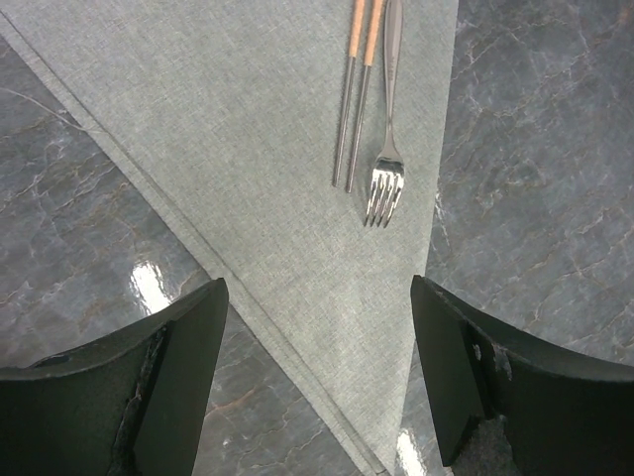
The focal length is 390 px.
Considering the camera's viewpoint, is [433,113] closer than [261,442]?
No

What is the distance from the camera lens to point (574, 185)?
0.39 meters

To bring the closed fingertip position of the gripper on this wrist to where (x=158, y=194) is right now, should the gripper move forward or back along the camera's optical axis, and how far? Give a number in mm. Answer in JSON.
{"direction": "forward", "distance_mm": 128}

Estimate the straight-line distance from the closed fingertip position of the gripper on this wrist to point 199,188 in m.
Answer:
0.17

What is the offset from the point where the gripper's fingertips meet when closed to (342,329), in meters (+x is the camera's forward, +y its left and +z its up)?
(0.174, -0.018, -0.056)

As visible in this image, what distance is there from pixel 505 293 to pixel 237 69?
0.31m

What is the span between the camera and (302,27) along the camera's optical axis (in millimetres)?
300

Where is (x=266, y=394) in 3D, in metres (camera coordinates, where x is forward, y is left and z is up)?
(0.308, 0.044, -0.123)

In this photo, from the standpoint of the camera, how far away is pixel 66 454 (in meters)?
0.06

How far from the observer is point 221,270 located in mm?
292

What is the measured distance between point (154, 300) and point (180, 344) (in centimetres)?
19.9

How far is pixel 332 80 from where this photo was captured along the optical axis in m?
0.31

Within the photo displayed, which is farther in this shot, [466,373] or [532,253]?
[532,253]

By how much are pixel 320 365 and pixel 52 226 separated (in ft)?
0.72

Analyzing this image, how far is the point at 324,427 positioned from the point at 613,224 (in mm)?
363

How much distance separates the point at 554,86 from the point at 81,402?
0.45 meters

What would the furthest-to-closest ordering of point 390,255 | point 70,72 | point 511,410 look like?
point 390,255 → point 70,72 → point 511,410

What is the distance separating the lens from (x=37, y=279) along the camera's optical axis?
258 millimetres

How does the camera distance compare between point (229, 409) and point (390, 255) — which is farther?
point (390, 255)

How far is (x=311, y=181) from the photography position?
1.014 feet

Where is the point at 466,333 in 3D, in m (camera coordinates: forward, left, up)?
(0.093, -0.034, -0.023)

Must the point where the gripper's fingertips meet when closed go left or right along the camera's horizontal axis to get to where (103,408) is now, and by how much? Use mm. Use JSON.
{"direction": "left", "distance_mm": 36}

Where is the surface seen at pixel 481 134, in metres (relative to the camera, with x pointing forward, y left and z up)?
(0.354, -0.146, 0.096)

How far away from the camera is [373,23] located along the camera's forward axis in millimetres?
310

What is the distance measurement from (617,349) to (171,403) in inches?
19.29

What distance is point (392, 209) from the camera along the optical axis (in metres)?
0.33

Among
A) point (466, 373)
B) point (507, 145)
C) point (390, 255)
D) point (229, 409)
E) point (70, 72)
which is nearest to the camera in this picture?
point (466, 373)
